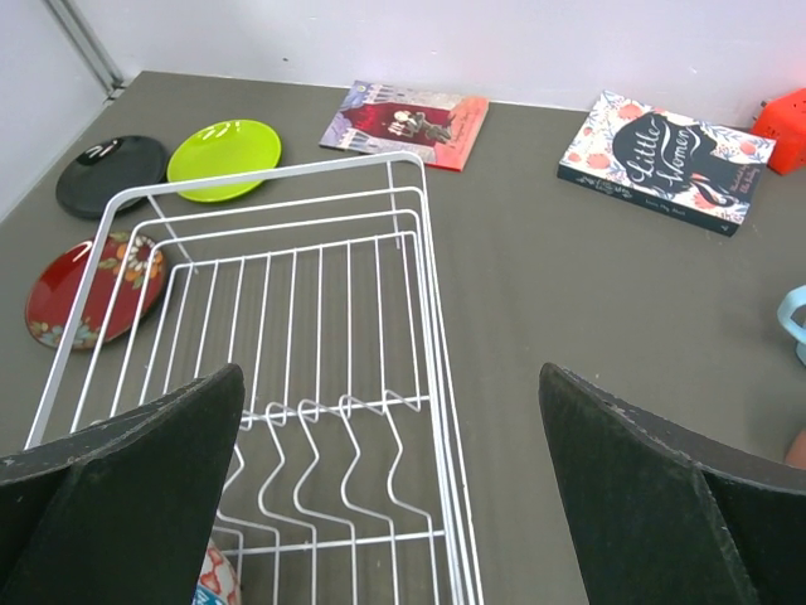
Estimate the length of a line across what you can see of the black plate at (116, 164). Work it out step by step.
Physical size ~ 15.0 cm
Edge pixels: (59, 203), (159, 143)
Size in pixels = sqrt((159 - 59)**2 + (203 - 143)**2) = 117 px
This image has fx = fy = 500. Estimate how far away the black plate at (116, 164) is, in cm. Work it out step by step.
Distance = focal length * physical size / size in pixels = 500 * 15.0 / 117 = 64.1 cm
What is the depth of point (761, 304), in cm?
47.2
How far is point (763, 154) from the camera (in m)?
0.538
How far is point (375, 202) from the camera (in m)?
0.595
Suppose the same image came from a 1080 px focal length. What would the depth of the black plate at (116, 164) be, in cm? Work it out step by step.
Distance = focal length * physical size / size in pixels = 1080 * 15.0 / 117 = 138.5 cm
